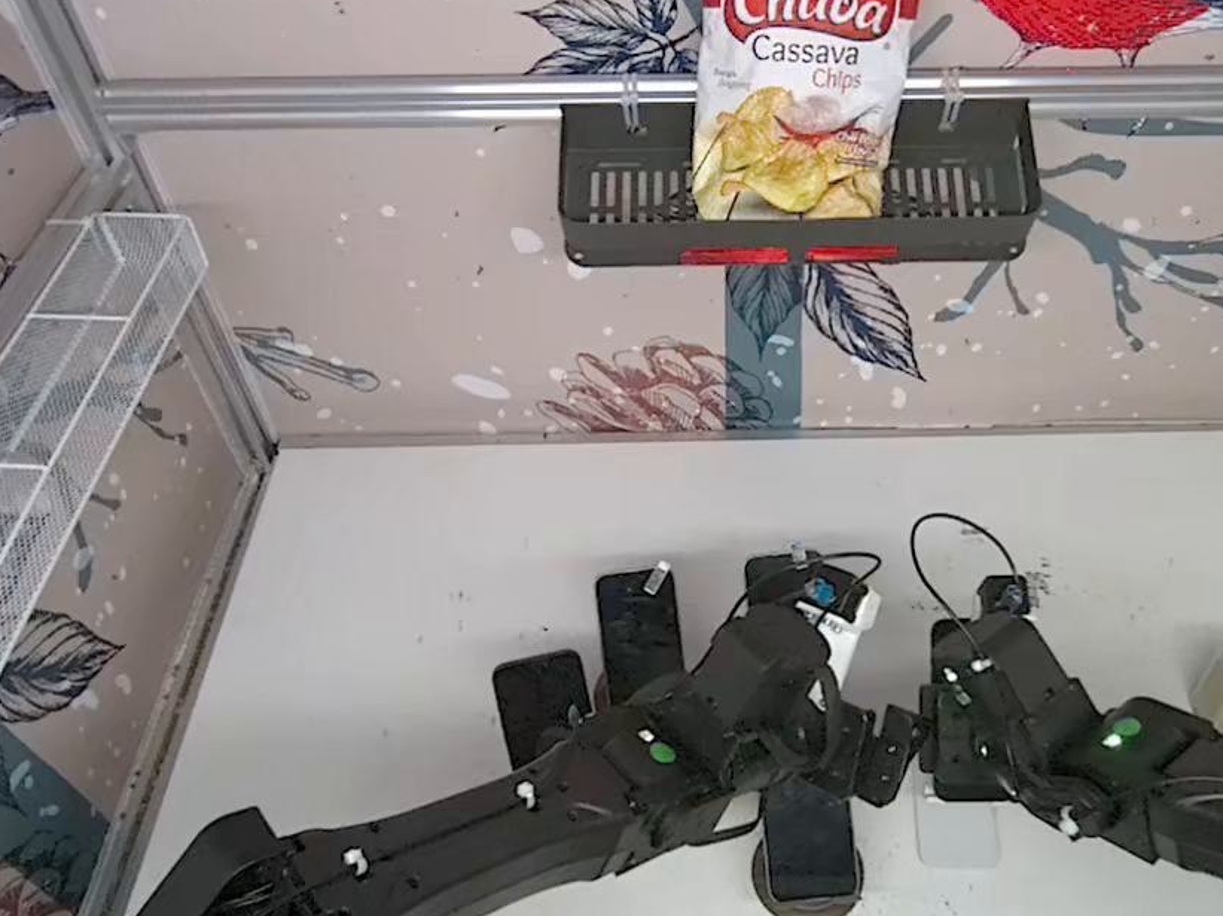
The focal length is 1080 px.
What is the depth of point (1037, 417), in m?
1.272
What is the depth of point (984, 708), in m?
0.670
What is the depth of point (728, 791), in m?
0.628
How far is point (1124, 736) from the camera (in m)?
0.609
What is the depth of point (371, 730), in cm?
99.6
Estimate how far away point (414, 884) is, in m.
0.480
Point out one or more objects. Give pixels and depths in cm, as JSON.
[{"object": "round wooden phone stand", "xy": [810, 913], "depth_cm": 87.6}]
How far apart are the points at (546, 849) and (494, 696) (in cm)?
32.8
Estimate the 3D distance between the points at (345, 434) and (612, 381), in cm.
32.5
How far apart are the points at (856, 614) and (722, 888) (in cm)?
30.7
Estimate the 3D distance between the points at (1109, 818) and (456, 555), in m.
0.739
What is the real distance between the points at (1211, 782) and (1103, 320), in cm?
72.7
